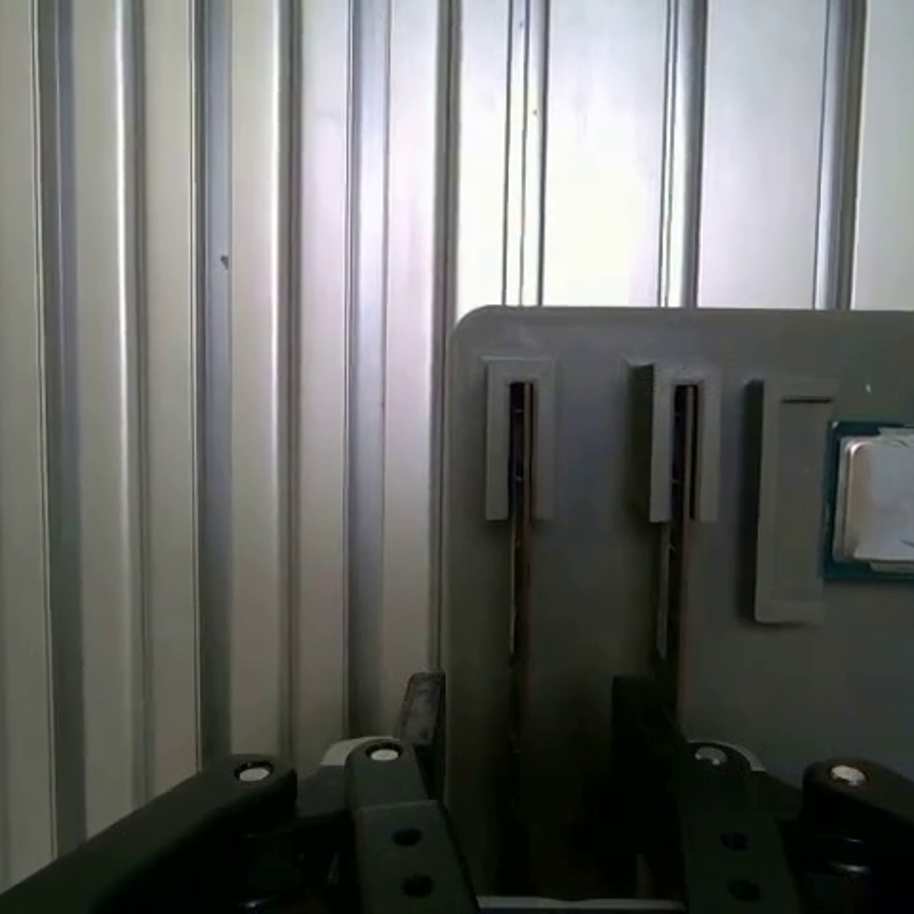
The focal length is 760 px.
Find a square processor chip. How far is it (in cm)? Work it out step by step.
Position in the image: (901, 513)
Opposite edges: (901, 579), (907, 425)
Apparent span = √((907 - 901)² + (579 - 425)²) = 154 px
Real span ≈ 3.7 cm
Distance = focal length × real span / apparent span = 760 × 3.7 / 154 = 18.3 cm
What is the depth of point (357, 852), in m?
0.086
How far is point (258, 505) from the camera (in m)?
0.197
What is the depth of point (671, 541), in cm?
18.0
